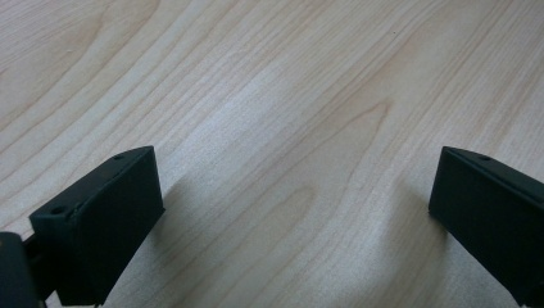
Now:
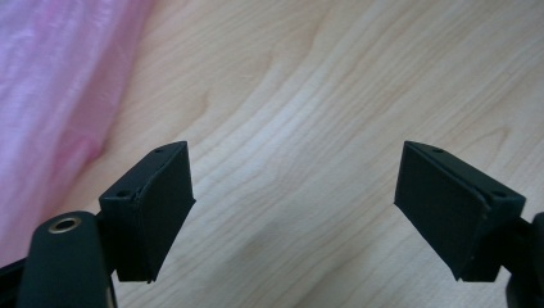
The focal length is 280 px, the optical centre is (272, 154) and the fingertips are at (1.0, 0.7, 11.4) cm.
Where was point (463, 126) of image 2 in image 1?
[338, 102]
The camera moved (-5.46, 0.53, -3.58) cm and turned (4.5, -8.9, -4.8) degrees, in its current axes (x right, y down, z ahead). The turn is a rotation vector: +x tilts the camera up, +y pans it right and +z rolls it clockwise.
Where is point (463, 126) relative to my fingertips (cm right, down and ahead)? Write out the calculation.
In image 1: (338, 102)
Lens distortion: small
Corrected for the turn = (338, 102) rotated by (-4.5, 8.9, 4.8) degrees = (388, 130)
Disparity in x = 388 - 463 = -75 px
Pixels from centre = 388 - 272 = 116 px
Depth = (focal length · move right - pixels from centre · move ahead) / disparity = (280 · (-5.46) - 116 · (-3.58)) / (-75) = (-1528.8 - (-415.28)) / (-75) = -1113.52 / (-75) = 14.8 cm
Right of the camera = (x - centre x) · depth / focal length = (463 - 272) · 14.8 / 280 = 10.1 cm
Down from the camera = (y - centre y) · depth / focal length = (126 - 154) · 14.8 / 280 = -1.5 cm
Offset = (right, down, depth) - fingertips = (10.1, -1.5, 14.8) - (1.0, 0.7, 11.4) = (9.1, -2.2, 3.4) cm
Between the fingers? no
